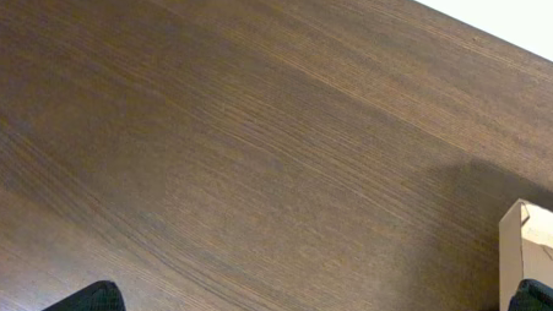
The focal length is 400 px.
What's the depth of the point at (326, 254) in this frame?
In camera coordinates, the point at (326, 254) has a depth of 0.433 m.
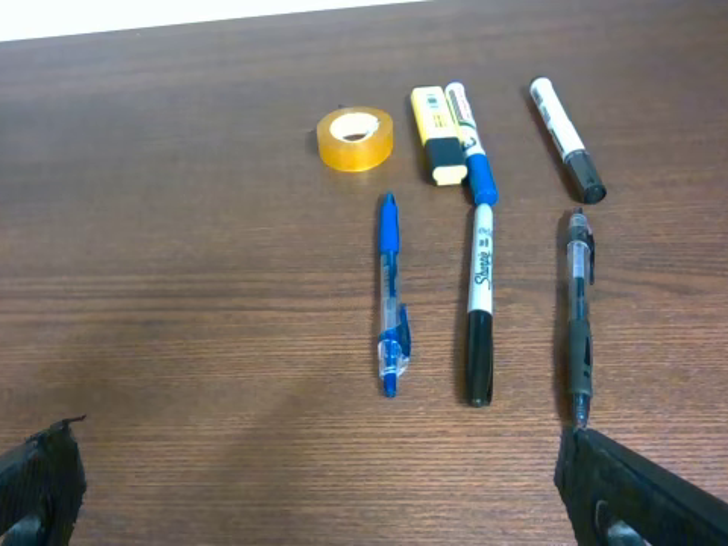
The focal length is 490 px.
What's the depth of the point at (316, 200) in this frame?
In camera coordinates, the point at (316, 200) has a depth of 0.331 m.
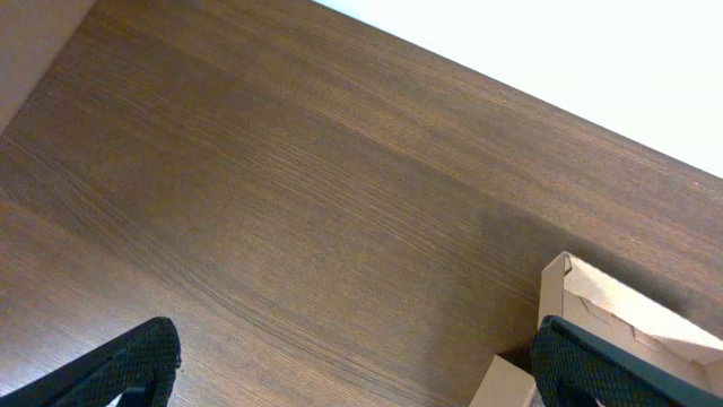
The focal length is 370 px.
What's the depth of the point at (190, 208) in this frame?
In camera coordinates, the point at (190, 208) has a depth of 0.459 m.
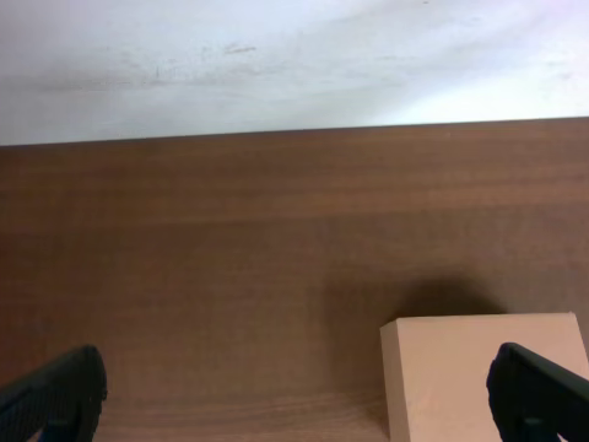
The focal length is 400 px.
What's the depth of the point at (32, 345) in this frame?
In camera coordinates, the point at (32, 345) has a depth of 0.525 m.
